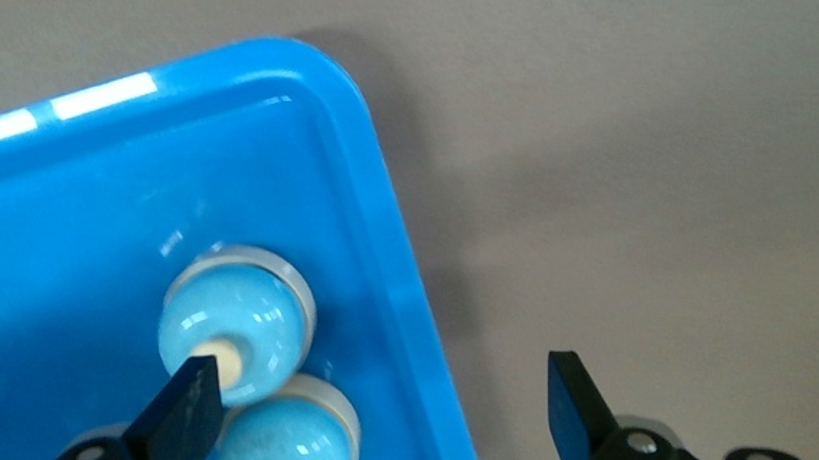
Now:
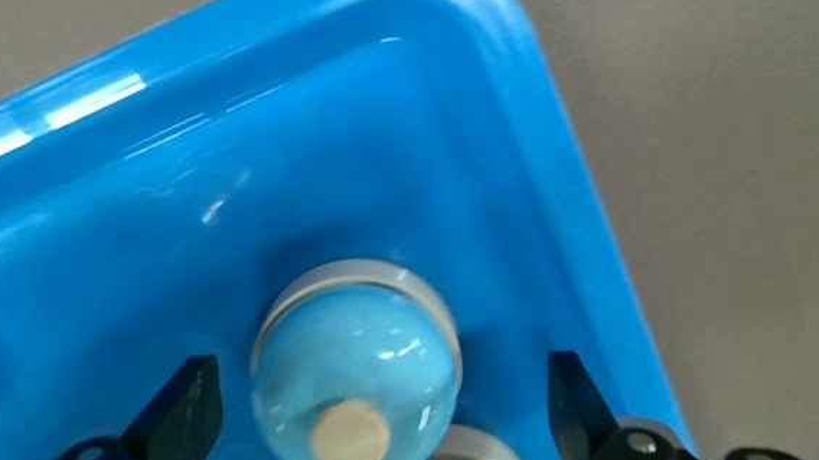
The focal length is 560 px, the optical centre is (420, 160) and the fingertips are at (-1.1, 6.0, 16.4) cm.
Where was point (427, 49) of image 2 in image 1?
[306, 110]
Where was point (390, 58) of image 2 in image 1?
[281, 112]
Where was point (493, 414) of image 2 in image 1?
[336, 370]
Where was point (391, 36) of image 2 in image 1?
[282, 97]
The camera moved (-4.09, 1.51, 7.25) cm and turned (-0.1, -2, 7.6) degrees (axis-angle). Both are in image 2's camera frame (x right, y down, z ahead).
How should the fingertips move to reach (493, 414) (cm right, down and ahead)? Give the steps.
Match in image 1: (336, 370)
Lens distortion: small
Corrected for the turn = (336, 370) rotated by (0.1, 2, -7.6) degrees = (384, 376)
Shift in x = 384 - 493 = -109 px
Pixels from centre = 384 - 420 = -36 px
Depth = (focal length * move right - pixels from centre * move ahead) / shift = (560 * (-4.09) - (-36) * 7.25) / (-109) = (-2290.4 - (-261)) / (-109) = -2029.4 / (-109) = 18.6 cm
Right of the camera = (x - centre x) * depth / focal length = (493 - 420) * 18.6 / 560 = 2.4 cm
Down from the camera = (y - centre y) * depth / focal length = (414 - 160) * 18.6 / 560 = 8.4 cm
From the fingertips = (right, down, depth) - fingertips = (2.4, 8.4, 18.6) - (-1.1, 6.0, 16.4) = (3.5, 2.4, 2.2) cm
Would the fingertips close on that exact spot? no
